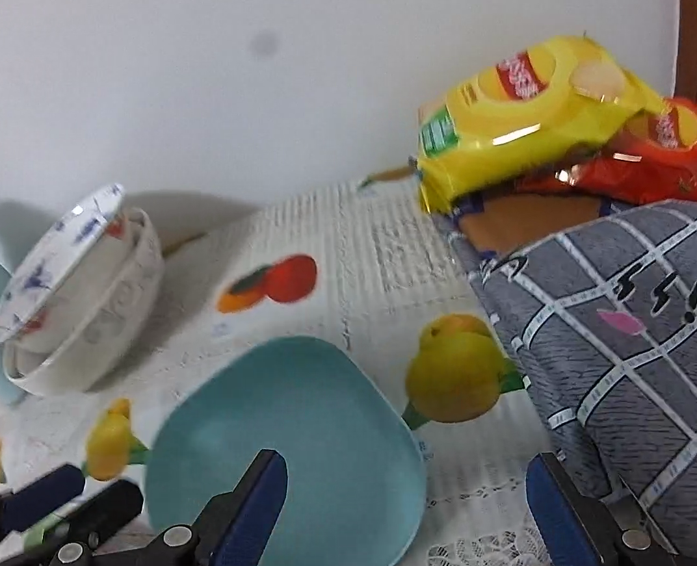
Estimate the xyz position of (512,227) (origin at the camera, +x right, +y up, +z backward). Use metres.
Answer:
(0.109, 0.041, -0.257)

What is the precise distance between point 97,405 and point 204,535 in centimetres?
27.9

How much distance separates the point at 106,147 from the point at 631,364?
449 mm

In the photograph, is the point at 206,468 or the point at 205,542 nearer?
the point at 205,542

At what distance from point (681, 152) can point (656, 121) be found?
42mm

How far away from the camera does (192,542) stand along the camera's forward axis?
0.215 feet

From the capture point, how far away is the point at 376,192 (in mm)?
355

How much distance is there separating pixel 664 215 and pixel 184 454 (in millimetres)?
315

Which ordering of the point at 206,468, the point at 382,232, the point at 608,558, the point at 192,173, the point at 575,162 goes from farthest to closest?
the point at 192,173, the point at 382,232, the point at 575,162, the point at 206,468, the point at 608,558

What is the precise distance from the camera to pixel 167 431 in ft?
0.68

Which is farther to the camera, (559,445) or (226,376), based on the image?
(226,376)

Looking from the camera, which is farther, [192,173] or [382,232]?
[192,173]

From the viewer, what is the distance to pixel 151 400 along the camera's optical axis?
25.7cm

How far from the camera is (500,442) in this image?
0.569ft

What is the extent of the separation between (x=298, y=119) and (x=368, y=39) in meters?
0.10

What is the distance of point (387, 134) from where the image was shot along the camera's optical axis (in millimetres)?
373

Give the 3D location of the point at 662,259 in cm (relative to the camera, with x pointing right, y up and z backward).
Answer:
(16.1, 2.0, -16.3)

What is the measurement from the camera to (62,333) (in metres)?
0.25

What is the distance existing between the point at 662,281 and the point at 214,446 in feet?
0.86

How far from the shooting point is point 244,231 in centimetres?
37.8

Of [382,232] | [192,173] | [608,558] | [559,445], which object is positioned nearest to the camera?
[608,558]

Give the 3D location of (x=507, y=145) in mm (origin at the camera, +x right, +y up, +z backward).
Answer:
(99, 93, -236)

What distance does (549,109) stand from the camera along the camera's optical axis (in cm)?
21.8
